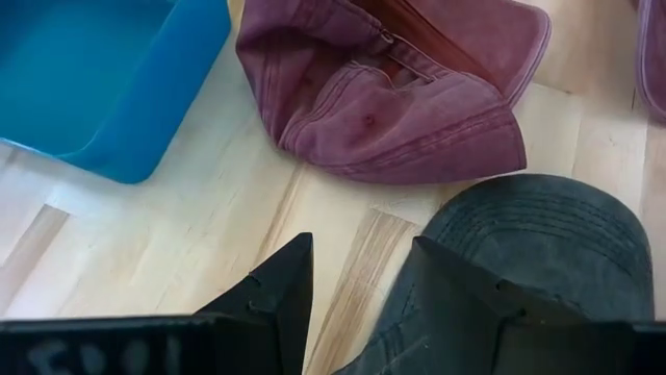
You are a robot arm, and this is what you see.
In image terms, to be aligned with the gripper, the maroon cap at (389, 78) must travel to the left.
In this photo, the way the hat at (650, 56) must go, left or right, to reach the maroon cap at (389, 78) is left.
